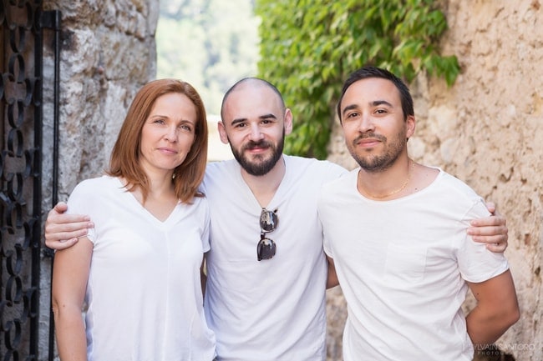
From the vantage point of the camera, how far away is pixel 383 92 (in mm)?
2430

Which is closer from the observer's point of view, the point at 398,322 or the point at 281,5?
the point at 398,322

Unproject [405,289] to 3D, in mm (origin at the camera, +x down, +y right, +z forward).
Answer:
(350, 429, 2266)

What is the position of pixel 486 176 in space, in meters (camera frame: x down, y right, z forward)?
(-0.02, 1.12, 3.67)

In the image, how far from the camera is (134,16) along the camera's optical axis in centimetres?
375

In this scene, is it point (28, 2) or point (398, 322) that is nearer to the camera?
point (398, 322)

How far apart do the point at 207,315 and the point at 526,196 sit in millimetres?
1567

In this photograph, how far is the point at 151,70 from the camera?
4.03 m

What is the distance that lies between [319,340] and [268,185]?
24.4 inches

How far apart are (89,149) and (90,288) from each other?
3.69 ft

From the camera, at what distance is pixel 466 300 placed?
12.2ft

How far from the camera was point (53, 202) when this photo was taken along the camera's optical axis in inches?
121

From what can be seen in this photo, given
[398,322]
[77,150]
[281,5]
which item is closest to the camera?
[398,322]

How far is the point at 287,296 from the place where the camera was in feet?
8.59

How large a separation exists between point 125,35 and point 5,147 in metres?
0.99

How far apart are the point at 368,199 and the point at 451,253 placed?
342 millimetres

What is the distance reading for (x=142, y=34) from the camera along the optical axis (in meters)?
3.86

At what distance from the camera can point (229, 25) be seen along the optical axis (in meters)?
39.0

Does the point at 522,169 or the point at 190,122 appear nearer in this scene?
the point at 190,122

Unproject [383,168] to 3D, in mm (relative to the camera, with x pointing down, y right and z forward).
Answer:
(-39, 378, 2385)

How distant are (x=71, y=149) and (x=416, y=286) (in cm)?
169

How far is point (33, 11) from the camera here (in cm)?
302

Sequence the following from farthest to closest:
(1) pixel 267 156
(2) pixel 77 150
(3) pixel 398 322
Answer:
(2) pixel 77 150, (1) pixel 267 156, (3) pixel 398 322
